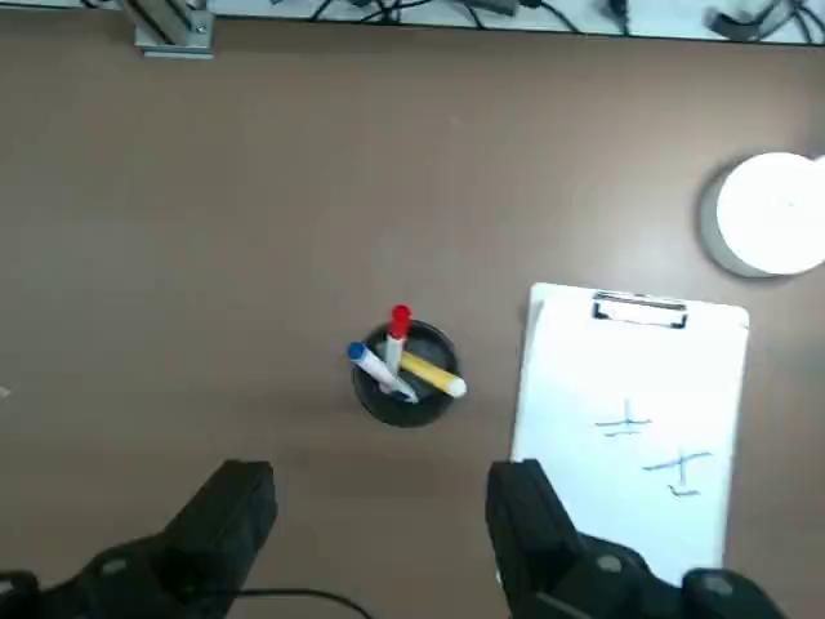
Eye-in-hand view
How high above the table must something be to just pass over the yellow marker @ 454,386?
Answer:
It reaches 4.5 inches.
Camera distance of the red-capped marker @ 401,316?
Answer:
Somewhere near 15.2 inches.
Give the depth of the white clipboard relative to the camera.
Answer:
Roughly 19.8 inches from the viewpoint.
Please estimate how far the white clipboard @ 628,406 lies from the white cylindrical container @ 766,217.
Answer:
About 8.8 inches, straight-line.
